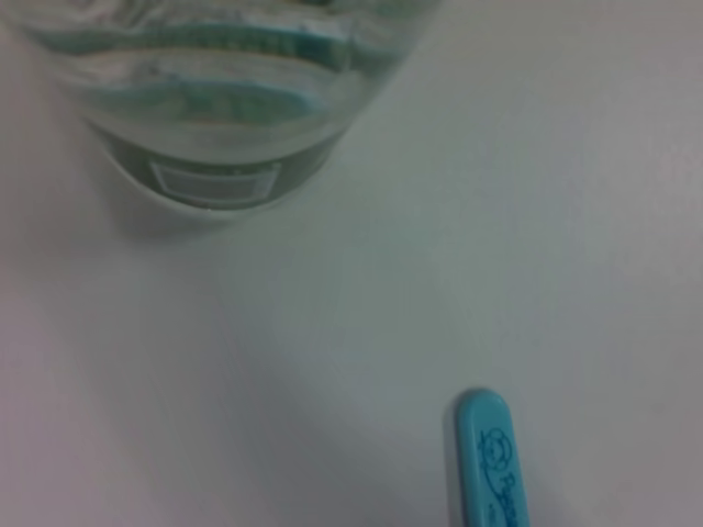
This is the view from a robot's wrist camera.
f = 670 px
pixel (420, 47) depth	0.186 m.
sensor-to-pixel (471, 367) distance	0.181 m.
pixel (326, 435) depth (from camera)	0.171 m.
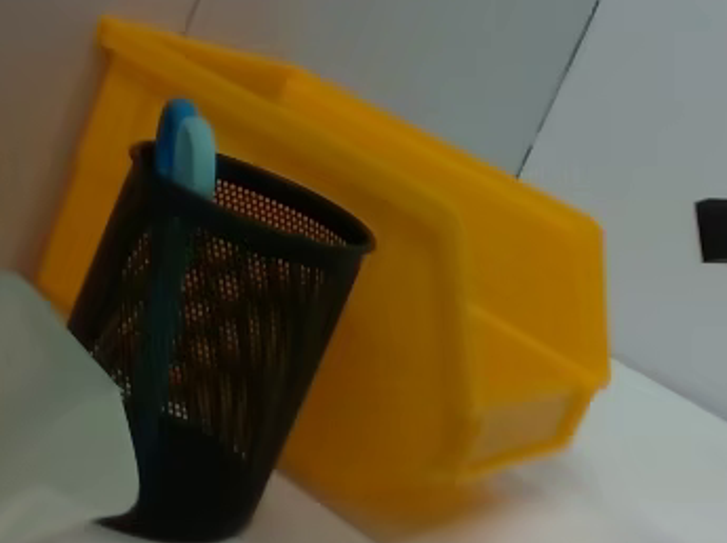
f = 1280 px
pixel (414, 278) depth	0.453 m.
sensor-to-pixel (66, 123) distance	0.534 m.
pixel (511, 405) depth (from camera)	0.481 m.
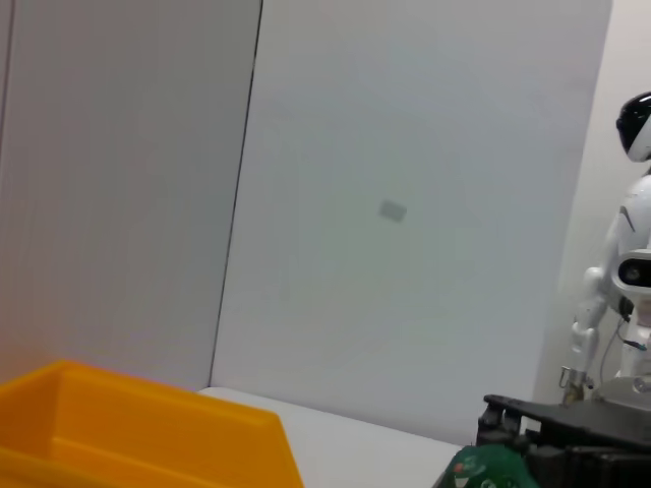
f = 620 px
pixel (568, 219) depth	0.725 m.
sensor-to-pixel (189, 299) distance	0.715 m.
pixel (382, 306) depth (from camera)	0.773 m.
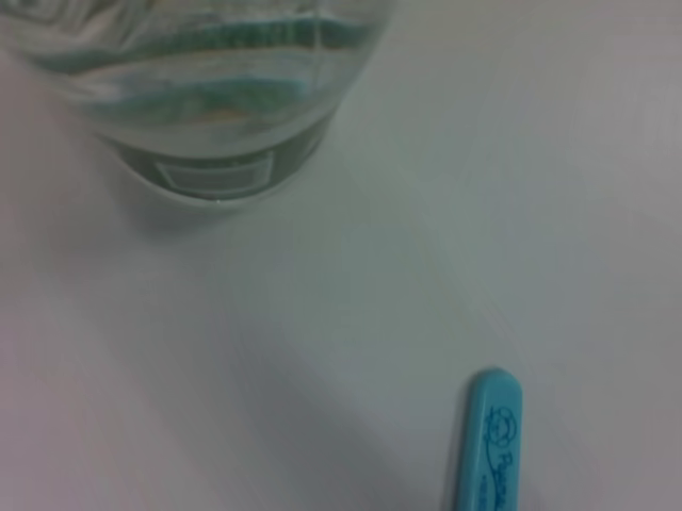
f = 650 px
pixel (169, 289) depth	0.177 m.
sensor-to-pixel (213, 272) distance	0.179 m.
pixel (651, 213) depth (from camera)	0.198 m.
